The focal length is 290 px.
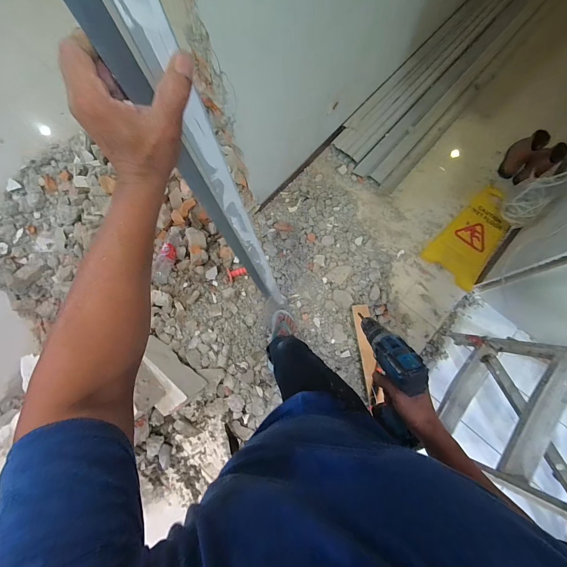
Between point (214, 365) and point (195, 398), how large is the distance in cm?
16.5

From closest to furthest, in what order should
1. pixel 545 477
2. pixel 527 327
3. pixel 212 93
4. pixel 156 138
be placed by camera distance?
pixel 156 138 → pixel 212 93 → pixel 545 477 → pixel 527 327

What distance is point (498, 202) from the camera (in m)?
1.692

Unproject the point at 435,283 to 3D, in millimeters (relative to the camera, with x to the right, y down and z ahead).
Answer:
(794, 0, 1507)

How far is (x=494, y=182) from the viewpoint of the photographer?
5.553 ft

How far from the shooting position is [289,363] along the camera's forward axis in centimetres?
84.5

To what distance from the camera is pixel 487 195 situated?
173.2 cm

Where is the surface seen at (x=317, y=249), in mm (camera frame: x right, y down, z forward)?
(177, -179, 1513)

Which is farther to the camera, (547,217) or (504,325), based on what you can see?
(504,325)

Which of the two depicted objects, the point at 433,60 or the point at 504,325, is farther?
the point at 433,60

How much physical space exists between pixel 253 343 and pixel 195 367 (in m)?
0.282

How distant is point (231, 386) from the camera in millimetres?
1349

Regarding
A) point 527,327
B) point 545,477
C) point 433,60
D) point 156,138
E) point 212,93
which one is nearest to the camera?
point 156,138

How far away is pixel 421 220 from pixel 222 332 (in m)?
1.242

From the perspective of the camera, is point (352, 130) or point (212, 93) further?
point (352, 130)

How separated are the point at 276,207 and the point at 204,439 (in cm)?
118.9

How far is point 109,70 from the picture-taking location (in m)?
0.265

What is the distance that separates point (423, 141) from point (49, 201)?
220.7cm

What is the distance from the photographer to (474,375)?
121.5cm

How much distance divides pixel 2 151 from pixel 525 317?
10.102ft

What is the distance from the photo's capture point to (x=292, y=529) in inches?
8.08

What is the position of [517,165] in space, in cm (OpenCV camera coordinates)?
(134.8, -67.6, 165.1)

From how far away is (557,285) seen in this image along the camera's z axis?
1219mm
